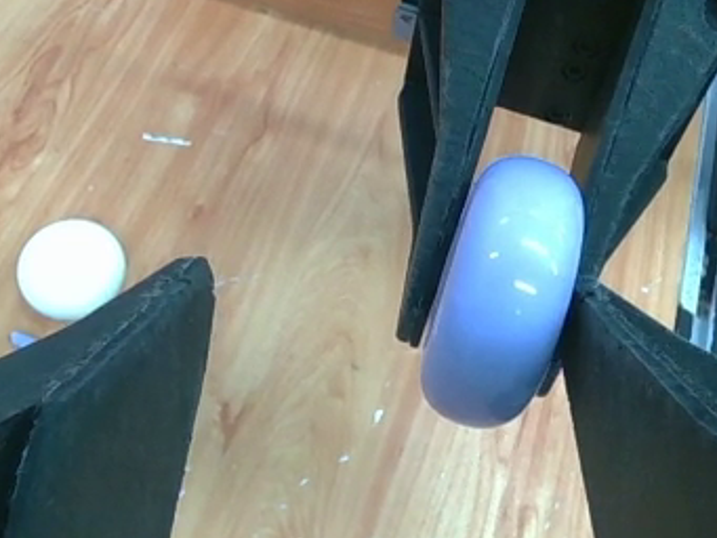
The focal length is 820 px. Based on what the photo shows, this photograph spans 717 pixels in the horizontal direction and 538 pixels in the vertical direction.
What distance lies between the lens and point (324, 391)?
0.406 meters

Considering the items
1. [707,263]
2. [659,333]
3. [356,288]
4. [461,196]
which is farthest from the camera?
[707,263]

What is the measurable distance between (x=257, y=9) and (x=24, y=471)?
17.81 inches

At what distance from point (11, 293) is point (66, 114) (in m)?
0.106

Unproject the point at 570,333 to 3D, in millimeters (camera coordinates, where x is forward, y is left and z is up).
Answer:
(138, -35, -11)

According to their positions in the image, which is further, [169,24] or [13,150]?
[169,24]

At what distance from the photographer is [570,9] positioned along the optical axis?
183 mm

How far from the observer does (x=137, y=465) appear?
0.112m

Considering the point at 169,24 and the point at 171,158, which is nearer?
the point at 171,158

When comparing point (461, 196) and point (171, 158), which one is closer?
point (461, 196)

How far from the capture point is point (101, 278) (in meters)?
0.397

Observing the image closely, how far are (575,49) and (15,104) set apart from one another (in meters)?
0.353

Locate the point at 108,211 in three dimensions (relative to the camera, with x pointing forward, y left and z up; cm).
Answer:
(42.9, 13.0, 3.1)

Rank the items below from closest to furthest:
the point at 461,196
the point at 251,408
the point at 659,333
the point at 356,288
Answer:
the point at 659,333 < the point at 461,196 < the point at 251,408 < the point at 356,288

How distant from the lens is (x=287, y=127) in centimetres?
46.3

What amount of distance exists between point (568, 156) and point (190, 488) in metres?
0.276

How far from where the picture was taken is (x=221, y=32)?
48.4 centimetres

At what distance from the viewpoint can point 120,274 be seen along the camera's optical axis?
40.5 centimetres

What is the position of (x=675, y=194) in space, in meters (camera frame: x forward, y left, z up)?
(0.478, -0.188, 0.044)

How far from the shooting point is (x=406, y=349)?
0.420m

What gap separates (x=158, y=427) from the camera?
0.122 meters

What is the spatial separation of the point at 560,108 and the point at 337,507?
0.242 metres

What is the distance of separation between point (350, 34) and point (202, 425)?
0.247 metres
